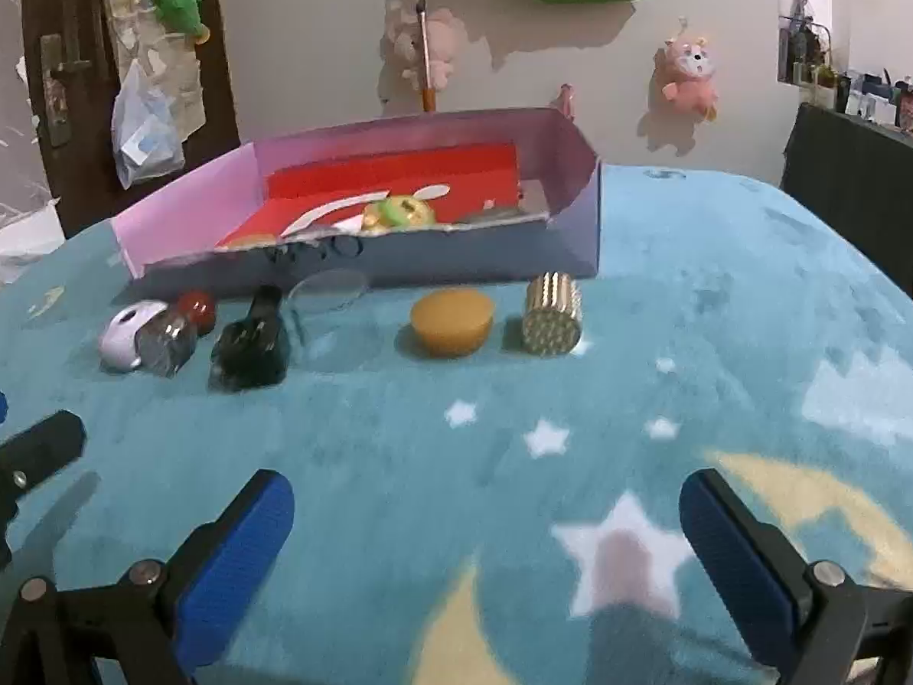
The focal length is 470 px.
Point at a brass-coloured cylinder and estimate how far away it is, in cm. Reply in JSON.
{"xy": [551, 315], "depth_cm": 19.0}
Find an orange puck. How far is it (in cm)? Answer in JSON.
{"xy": [451, 321], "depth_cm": 19.8}
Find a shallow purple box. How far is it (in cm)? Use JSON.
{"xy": [408, 260], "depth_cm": 24.3}
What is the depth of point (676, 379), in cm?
17.9
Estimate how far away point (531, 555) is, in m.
0.123
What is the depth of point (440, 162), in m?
0.412
